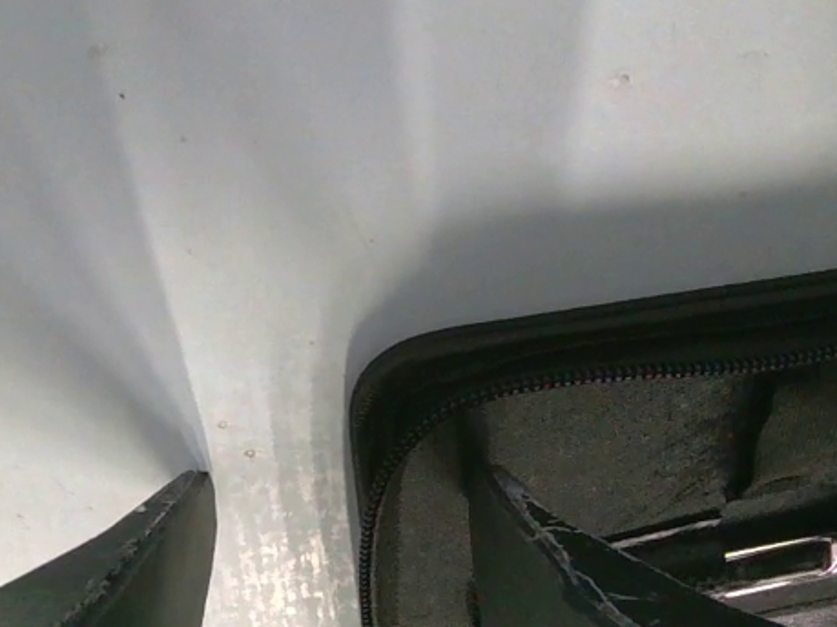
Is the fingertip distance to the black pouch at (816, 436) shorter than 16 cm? yep
